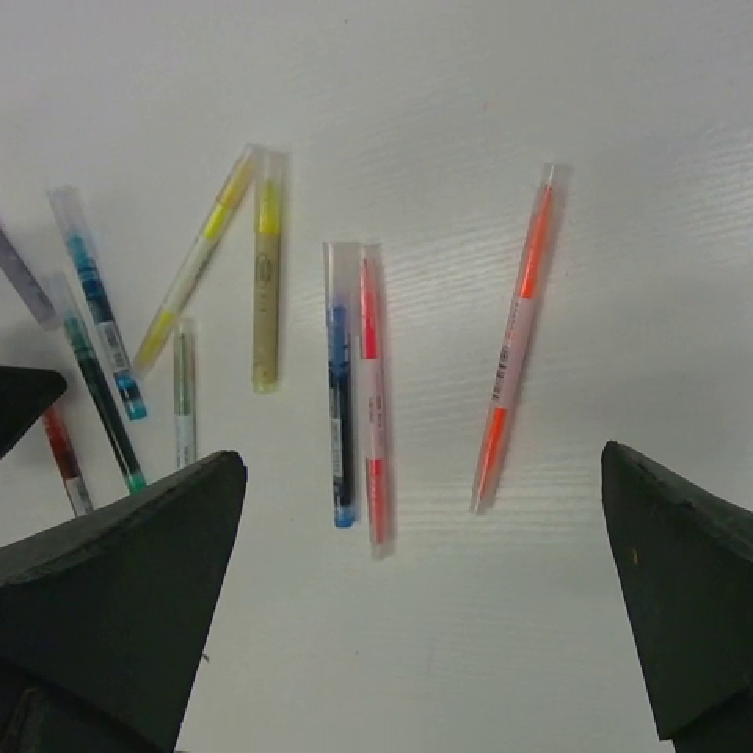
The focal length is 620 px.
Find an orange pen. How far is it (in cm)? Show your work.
Pixel: (535, 250)
Opposite edges: (479, 511), (554, 165)
Span in the image = √((554 − 479)² + (511 − 165)²) = 354 px
True span ≈ 15.3 cm
Depth = focal length × true span / span in the image = 620 × 15.3 / 354 = 26.8 cm
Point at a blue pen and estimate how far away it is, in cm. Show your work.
Pixel: (65, 200)
Opposite edges: (60, 187), (134, 420)
Span in the image = √((134 − 60)² + (420 − 187)²) = 244 px
True span ≈ 14.2 cm
Depth = focal length × true span / span in the image = 620 × 14.2 / 244 = 36.1 cm
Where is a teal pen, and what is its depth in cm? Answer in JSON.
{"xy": [60, 294], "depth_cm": 37.1}
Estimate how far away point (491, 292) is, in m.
0.265
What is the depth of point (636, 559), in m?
0.122
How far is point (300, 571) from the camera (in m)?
0.334
